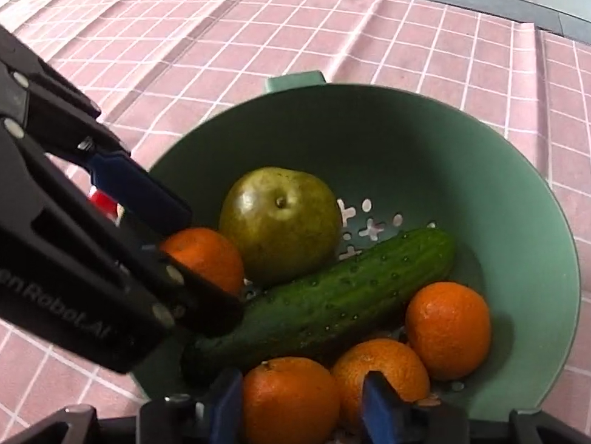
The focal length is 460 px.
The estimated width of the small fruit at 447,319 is 4 cm.
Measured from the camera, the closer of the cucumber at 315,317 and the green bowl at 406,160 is the cucumber.
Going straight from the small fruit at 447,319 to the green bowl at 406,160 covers 10 cm.
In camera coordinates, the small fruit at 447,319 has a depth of 19 cm.
